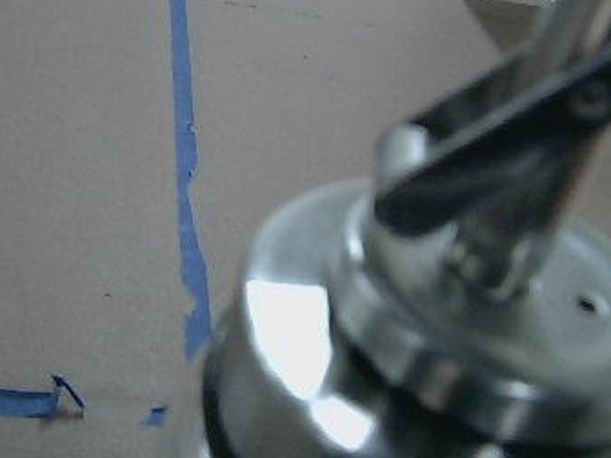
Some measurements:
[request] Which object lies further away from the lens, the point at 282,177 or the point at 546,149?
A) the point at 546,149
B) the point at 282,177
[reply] B) the point at 282,177
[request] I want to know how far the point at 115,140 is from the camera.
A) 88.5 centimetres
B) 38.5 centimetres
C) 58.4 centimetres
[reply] B) 38.5 centimetres
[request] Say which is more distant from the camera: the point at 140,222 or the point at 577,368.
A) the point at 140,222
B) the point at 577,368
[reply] A) the point at 140,222
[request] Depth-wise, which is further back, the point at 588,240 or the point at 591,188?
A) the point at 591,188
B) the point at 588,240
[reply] A) the point at 591,188
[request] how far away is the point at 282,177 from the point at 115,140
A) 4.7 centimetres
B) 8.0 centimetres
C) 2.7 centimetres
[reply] B) 8.0 centimetres
